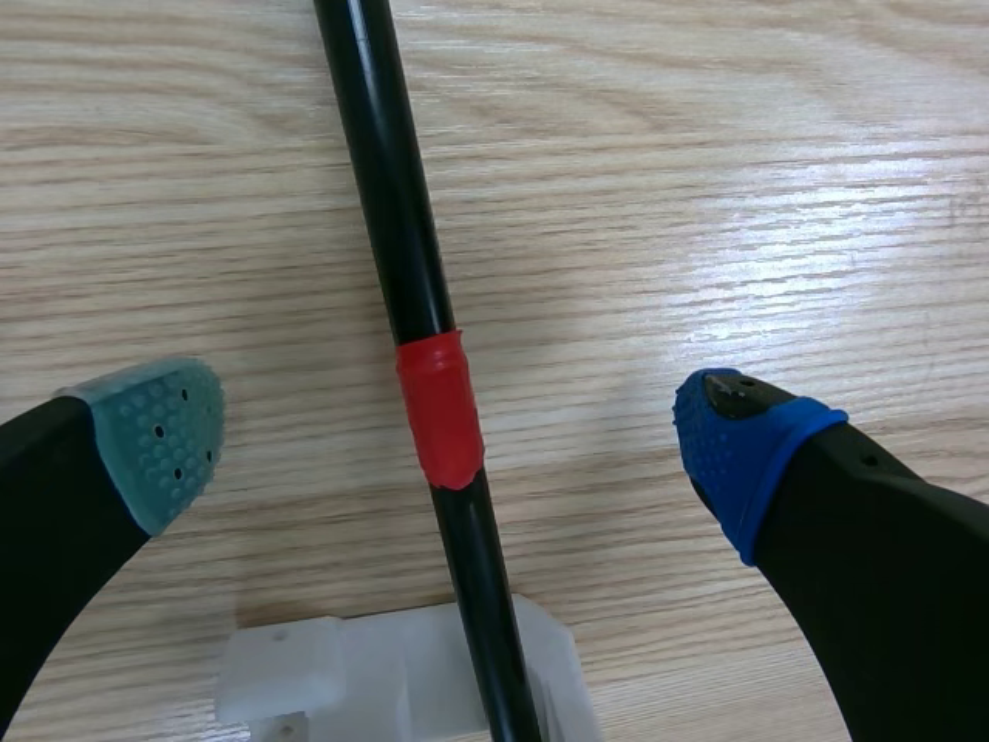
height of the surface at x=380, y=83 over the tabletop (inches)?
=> 1.0 in
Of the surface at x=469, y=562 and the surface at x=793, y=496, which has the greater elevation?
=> the surface at x=793, y=496
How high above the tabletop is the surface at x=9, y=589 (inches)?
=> 2.5 in
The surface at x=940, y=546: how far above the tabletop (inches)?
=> 3.8 in
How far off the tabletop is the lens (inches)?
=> 5.4 in
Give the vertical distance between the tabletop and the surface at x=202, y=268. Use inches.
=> 0.0 in
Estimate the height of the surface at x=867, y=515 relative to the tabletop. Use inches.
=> 3.4 in
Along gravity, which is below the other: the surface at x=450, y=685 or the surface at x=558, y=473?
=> the surface at x=558, y=473
